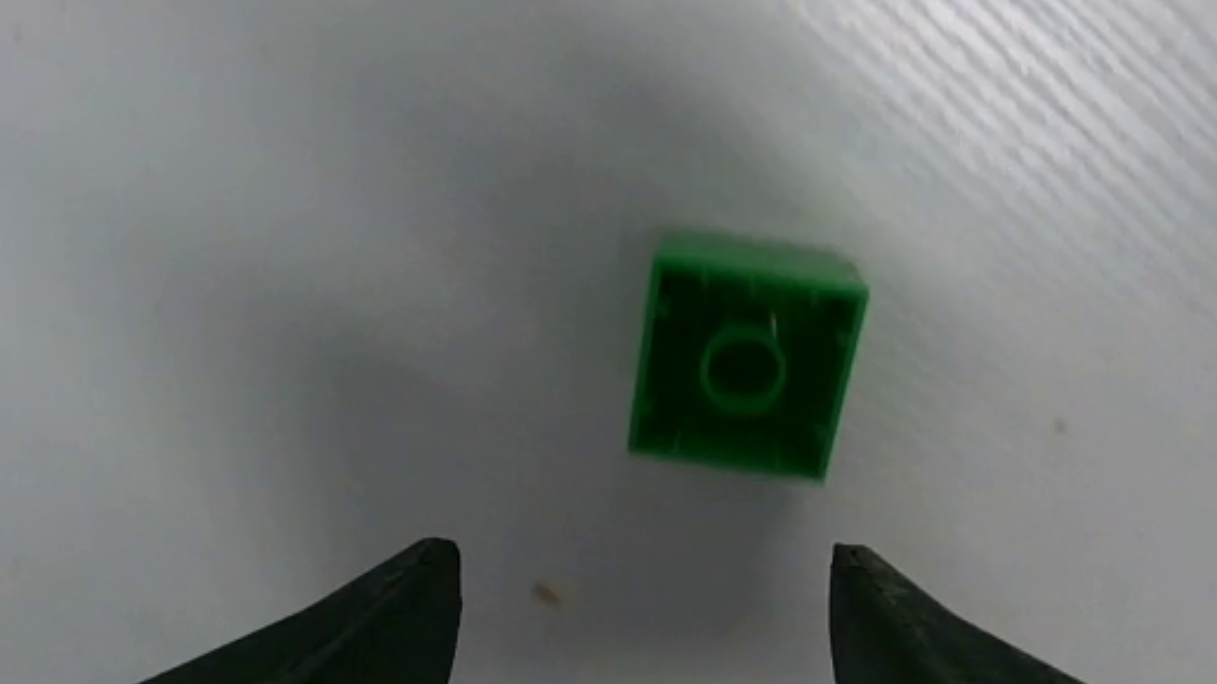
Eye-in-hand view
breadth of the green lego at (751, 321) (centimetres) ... 3.2
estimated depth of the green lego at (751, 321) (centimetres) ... 13.9
